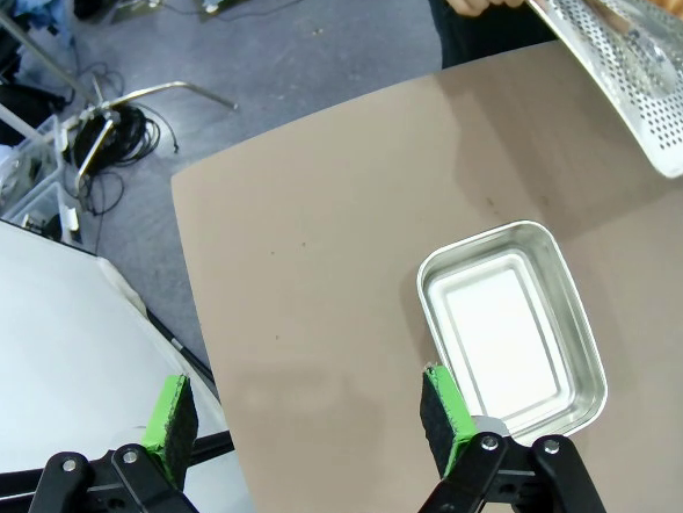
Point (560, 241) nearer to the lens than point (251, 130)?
Yes
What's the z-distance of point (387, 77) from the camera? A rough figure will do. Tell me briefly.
From the viewpoint of this photo, point (387, 77) is 144 centimetres away.
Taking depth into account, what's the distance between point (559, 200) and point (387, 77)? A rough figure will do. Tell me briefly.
Measured point to point, point (559, 200) and point (387, 77) are 121 centimetres apart.
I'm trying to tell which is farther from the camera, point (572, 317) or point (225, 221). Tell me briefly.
Checking point (572, 317) against point (225, 221), the farther from the camera turns out to be point (225, 221).
